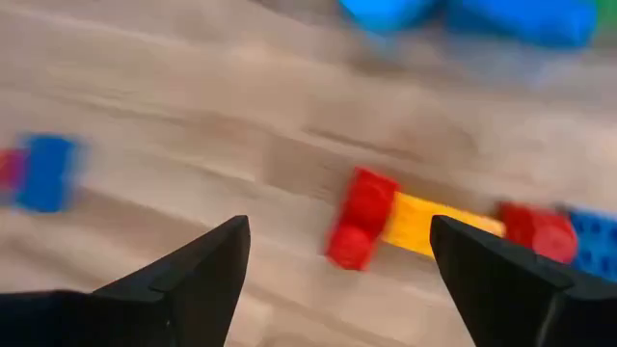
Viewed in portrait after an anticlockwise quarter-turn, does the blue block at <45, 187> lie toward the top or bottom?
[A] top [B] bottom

[B]

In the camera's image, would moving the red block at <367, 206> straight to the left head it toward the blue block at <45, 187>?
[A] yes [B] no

[A]

